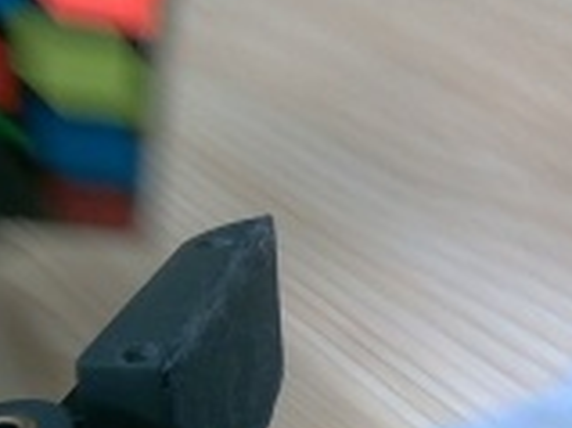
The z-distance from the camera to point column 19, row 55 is 4.7 inches.
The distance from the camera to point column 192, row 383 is 2.9 inches.
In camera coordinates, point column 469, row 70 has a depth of 10.5 inches.
